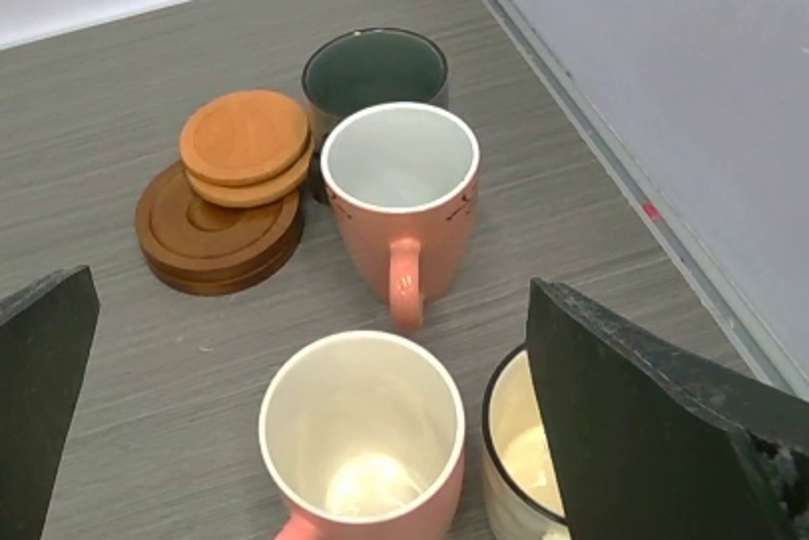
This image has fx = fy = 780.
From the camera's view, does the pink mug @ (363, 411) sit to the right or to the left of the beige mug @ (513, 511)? Left.
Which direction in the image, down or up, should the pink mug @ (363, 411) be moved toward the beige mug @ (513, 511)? Down.
